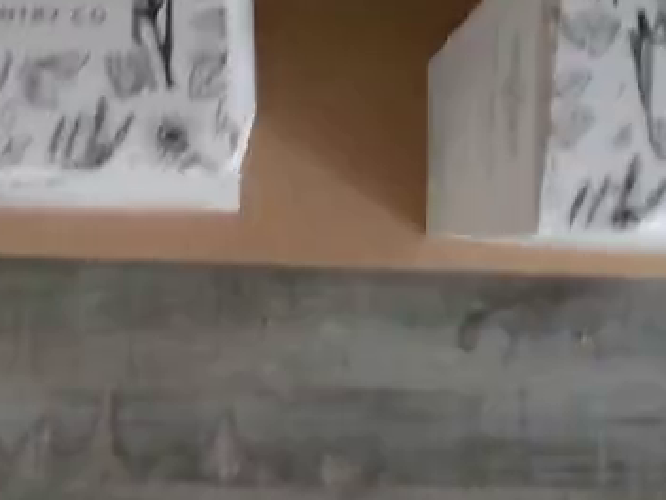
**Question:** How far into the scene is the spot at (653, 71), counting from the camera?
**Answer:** 0.239 m.

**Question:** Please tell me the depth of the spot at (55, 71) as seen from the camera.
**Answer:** 0.233 m.

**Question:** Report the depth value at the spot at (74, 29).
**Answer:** 0.232 m.

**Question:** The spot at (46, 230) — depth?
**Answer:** 0.415 m.

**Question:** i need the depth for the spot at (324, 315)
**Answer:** 0.493 m.

